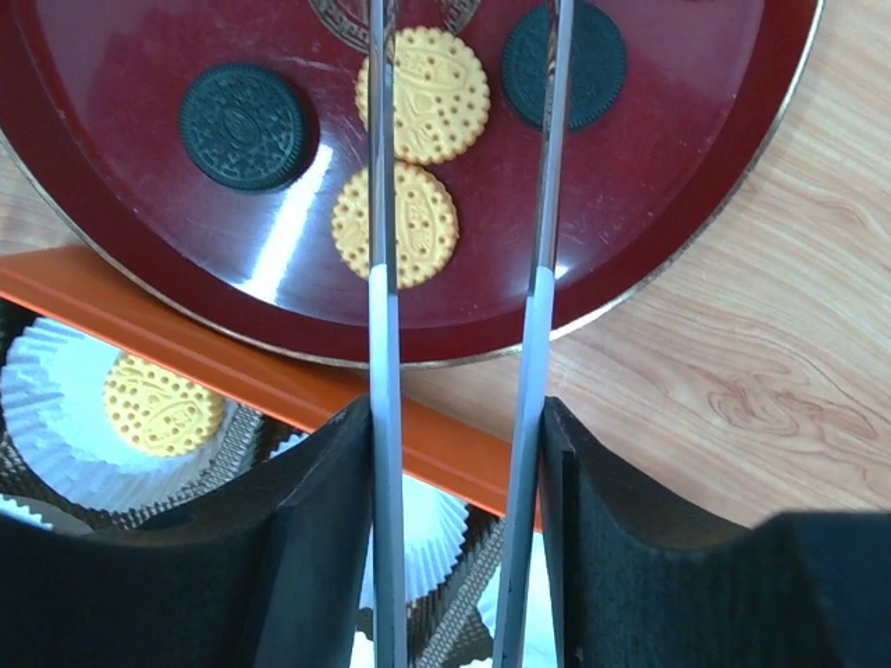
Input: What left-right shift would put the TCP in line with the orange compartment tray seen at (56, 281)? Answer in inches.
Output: 5.6in to the left
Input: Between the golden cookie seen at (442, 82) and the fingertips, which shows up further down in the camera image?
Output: the fingertips
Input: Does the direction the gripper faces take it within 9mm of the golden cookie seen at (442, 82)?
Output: no
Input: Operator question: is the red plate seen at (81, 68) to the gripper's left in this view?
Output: yes
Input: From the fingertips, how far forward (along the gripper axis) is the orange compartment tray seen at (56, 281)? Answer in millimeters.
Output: approximately 63mm
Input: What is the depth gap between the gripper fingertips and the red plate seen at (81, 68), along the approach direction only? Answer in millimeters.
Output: approximately 138mm
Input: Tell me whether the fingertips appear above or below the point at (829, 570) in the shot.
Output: above
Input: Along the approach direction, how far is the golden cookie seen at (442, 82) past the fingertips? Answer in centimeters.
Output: approximately 12.8cm
